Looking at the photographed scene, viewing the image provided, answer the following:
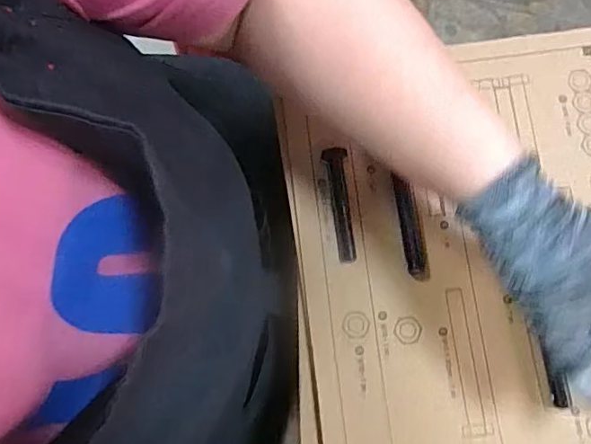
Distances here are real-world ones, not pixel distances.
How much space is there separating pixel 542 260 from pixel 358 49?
13.0 centimetres

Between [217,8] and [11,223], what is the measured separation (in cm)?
13.3

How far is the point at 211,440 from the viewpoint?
29.6 centimetres

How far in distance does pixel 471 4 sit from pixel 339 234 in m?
0.214

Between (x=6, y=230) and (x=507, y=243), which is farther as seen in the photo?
(x=507, y=243)

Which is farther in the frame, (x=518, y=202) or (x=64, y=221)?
(x=518, y=202)

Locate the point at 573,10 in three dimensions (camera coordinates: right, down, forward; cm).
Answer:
(21.9, -16.5, 37.3)

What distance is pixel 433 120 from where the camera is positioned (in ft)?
0.779

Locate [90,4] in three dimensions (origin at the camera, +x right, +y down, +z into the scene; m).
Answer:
(-0.080, -0.087, 0.209)

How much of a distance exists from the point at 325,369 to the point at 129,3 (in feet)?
0.776

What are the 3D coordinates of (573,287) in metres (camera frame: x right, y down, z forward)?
(0.125, 0.029, 0.217)

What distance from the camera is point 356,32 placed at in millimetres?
237

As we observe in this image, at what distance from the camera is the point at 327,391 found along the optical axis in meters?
0.330

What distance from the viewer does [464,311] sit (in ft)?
1.074

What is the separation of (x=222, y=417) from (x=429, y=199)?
0.187 meters

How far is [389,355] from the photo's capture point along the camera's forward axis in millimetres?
326

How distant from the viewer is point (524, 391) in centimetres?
31.2

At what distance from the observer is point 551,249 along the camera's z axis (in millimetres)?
222

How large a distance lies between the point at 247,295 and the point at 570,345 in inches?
6.91

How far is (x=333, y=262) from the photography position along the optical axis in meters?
0.341

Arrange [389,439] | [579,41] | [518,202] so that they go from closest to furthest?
1. [518,202]
2. [389,439]
3. [579,41]

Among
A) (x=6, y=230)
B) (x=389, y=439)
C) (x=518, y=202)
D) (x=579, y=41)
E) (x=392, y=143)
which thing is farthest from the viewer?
(x=579, y=41)

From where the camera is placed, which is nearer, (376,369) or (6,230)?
(6,230)
